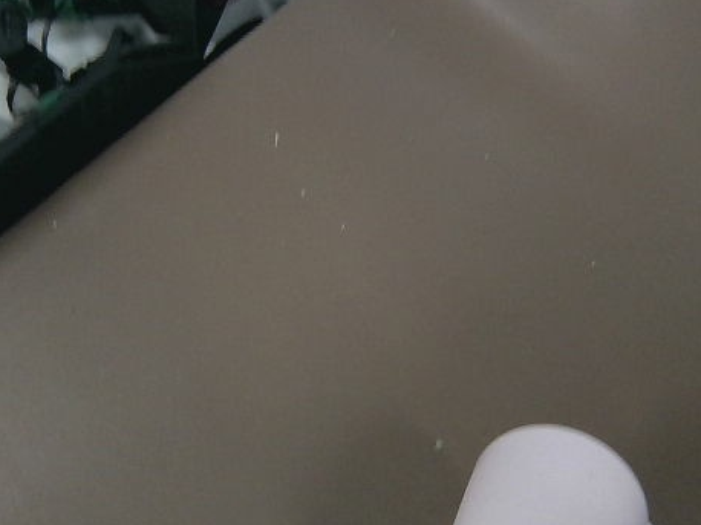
Camera distance of pixel (470, 19), in meters?
=> Looks like 0.454 m.
Camera distance of pixel (172, 172), in meters?
=> Looks like 0.477 m.
Camera distance of pixel (446, 207), in meters?
=> Looks like 0.432 m.
